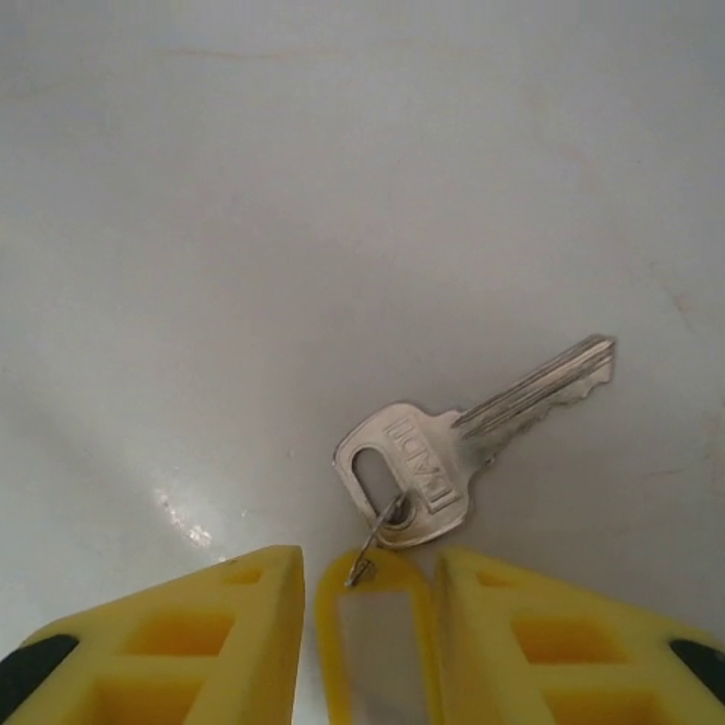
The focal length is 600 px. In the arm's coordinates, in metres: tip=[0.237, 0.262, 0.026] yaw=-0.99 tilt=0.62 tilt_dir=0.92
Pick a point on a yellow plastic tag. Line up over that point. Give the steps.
Yellow plastic tag: at (378, 648)
Where the gripper would land: (386, 557)
Error right in the image ~ -0.002 m
Error up in the image ~ -0.016 m
Image right, in the arm's axes = (cos(yaw), sin(yaw)) = (cos(-0.99), sin(-0.99)) = (0.549, -0.836)
Image up, in the arm's axes = (-sin(yaw), cos(yaw)) = (0.836, 0.549)
Move = error right * image right + error up * image up = -0.002 * (0.549, -0.836) + (-0.016) * (0.836, 0.549) = (-0.014, -0.007) m
Target = tip + move = (0.237, 0.262) + (-0.014, -0.007) = (0.223, 0.255) m
Distance to move = sqrt((-0.014)**2 + (-0.007)**2) = 0.016 m
Lined up before moving (within 0.02 m)? 0.016 < 0.02, so yes
